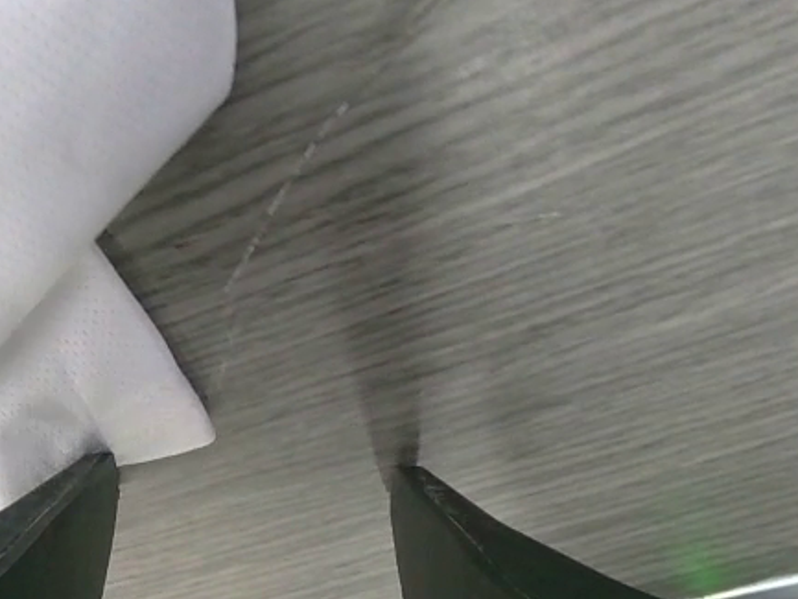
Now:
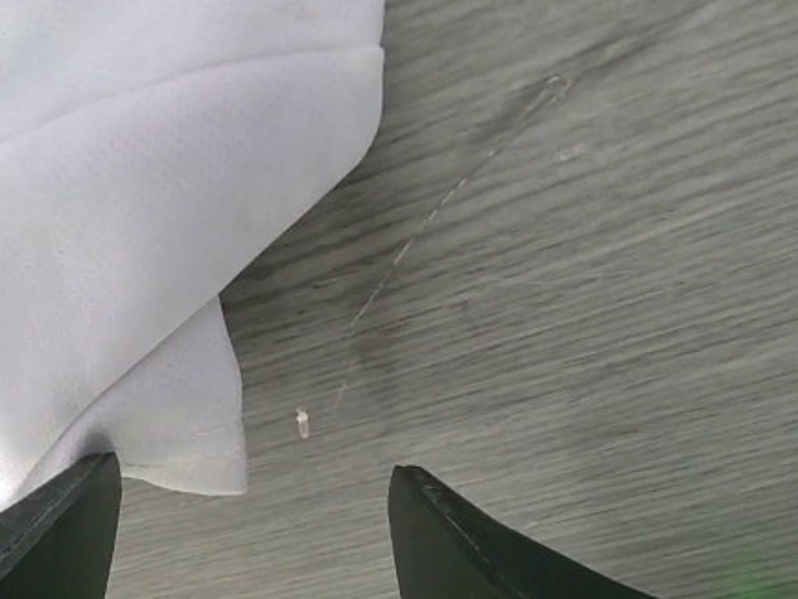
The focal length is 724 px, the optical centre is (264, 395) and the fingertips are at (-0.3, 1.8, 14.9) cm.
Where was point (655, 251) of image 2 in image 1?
[579, 189]
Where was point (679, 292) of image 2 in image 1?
[609, 238]
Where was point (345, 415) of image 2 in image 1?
[231, 397]
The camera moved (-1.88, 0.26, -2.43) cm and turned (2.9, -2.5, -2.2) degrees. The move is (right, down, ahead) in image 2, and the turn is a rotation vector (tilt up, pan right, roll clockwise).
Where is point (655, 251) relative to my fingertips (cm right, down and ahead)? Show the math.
Match in image 1: (579, 189)
Lens distortion: small
With the camera's turn undone = (579, 189) rotated by (-2.9, 2.5, 2.2) degrees = (620, 237)
Parallax in x = 620 - 655 = -35 px
Pixels from centre = 620 - 264 = 356 px
Depth = (focal length * move right - pixels from centre * move ahead) / parallax = (724 * (-1.88) - 356 * (-2.43)) / (-35) = (-1361.12 - (-865.08)) / (-35) = -496.04 / (-35) = 14.2 cm
Right of the camera = (x - centre x) * depth / focal length = (655 - 264) * 14.2 / 724 = 7.7 cm
Down from the camera = (y - centre y) * depth / focal length = (251 - 395) * 14.2 / 724 = -2.8 cm
Offset = (right, down, depth) - fingertips = (7.7, -2.8, 14.2) - (-0.3, 1.8, 14.9) = (8.0, -4.6, -0.7) cm
Between the fingers? no
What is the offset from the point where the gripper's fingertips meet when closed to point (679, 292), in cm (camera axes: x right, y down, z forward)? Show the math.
Match in image 1: (609, 238)
Lens distortion: small
With the camera's turn undone = (609, 238) rotated by (-2.9, 2.5, 2.2) degrees = (650, 287)
Parallax in x = 650 - 679 = -29 px
Pixels from centre = 650 - 264 = 386 px
Depth = (focal length * move right - pixels from centre * move ahead) / parallax = (724 * (-1.88) - 386 * (-2.43)) / (-29) = (-1361.12 - (-937.98)) / (-29) = -423.14 / (-29) = 14.6 cm
Right of the camera = (x - centre x) * depth / focal length = (679 - 264) * 14.6 / 724 = 8.4 cm
Down from the camera = (y - centre y) * depth / focal length = (292 - 395) * 14.6 / 724 = -2.1 cm
Offset = (right, down, depth) - fingertips = (8.4, -2.1, 14.6) - (-0.3, 1.8, 14.9) = (8.7, -3.9, -0.3) cm
Between the fingers? no
